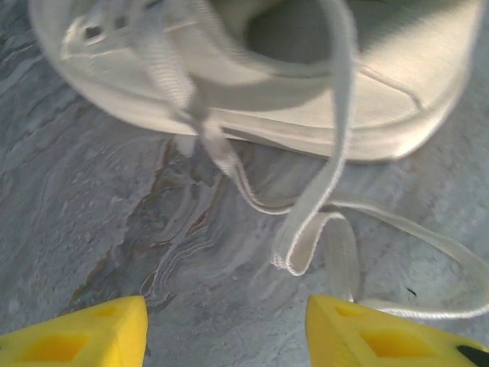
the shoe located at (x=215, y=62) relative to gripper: left: 0.4 cm; up: 6.0 cm; forward: 6.6 cm
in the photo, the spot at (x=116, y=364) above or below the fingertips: below
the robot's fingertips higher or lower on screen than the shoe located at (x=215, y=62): lower
